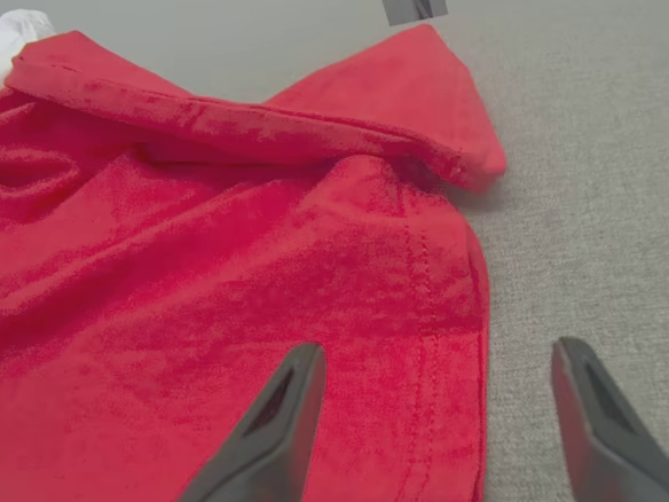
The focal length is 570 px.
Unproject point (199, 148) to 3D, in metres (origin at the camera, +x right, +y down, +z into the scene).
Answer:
(-0.051, -0.040, 0.234)

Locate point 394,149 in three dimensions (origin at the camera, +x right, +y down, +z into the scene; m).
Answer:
(0.019, -0.032, 0.177)

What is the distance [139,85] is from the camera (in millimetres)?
241

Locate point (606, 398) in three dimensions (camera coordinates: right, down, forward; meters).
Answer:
(0.042, 0.023, 0.082)

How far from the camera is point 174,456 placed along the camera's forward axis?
0.515ft

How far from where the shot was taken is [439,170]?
17.6 centimetres

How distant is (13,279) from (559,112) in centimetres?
21.2

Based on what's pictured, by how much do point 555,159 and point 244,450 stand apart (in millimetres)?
159

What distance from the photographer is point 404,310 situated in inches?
6.07

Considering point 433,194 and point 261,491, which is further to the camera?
point 433,194

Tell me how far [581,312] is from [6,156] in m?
0.252

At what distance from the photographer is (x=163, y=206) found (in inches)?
9.26

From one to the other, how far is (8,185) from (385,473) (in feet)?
0.759

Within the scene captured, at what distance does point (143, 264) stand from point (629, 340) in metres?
0.158

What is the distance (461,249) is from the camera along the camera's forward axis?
150 millimetres

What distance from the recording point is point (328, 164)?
199 millimetres

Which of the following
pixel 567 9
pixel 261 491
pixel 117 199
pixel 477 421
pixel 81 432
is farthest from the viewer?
pixel 567 9

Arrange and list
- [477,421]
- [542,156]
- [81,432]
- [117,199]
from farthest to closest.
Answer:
[117,199]
[542,156]
[81,432]
[477,421]

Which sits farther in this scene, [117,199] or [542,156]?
[117,199]

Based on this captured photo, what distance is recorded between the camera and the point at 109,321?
19.5 centimetres

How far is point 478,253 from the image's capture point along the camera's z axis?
158 millimetres

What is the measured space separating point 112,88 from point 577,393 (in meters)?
0.212

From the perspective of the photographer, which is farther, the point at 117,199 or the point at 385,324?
the point at 117,199
